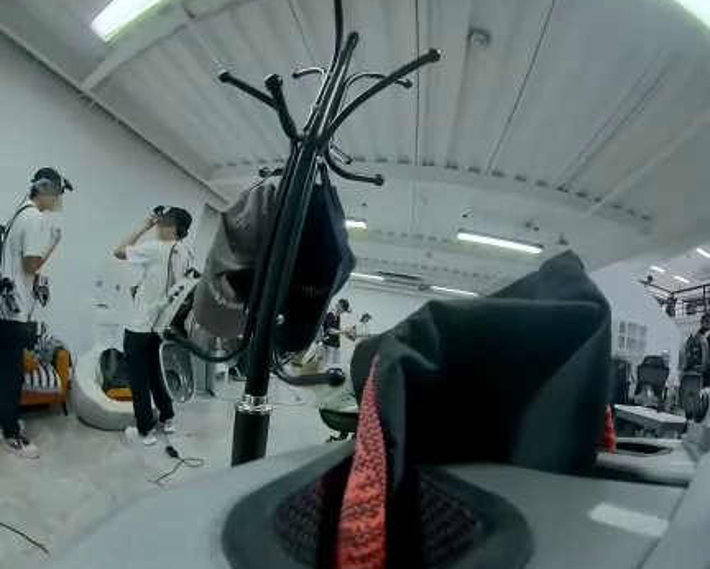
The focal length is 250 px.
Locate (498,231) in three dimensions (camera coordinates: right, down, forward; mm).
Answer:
(2068, -824, 3299)

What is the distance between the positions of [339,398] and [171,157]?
3.309 metres

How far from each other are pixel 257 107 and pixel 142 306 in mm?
1988

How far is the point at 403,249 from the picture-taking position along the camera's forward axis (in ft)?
13.839

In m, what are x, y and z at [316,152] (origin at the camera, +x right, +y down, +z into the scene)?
(-0.060, -0.206, 0.368)

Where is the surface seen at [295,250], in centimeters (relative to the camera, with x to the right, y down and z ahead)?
(-8.2, -4.7, 33.8)

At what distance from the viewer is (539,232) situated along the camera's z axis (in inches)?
118.61

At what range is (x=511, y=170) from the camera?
2.177 meters

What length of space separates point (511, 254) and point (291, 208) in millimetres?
4285

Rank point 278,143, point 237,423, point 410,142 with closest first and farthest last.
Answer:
point 237,423
point 410,142
point 278,143

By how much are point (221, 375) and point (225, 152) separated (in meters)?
3.115

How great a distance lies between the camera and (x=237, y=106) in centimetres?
205.2

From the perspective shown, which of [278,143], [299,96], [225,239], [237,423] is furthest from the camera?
[278,143]

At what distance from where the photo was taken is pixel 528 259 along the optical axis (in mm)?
3648

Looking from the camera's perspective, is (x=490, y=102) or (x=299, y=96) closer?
(x=490, y=102)

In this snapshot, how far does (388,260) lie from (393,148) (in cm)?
240.0

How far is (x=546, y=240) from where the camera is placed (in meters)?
3.131

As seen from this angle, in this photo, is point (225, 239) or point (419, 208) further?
point (419, 208)

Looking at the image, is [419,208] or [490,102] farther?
[419,208]

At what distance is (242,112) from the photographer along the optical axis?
2.135 metres

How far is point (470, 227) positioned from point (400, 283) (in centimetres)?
164.2

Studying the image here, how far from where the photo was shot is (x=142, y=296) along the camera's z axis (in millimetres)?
1359

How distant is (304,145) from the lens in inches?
14.33
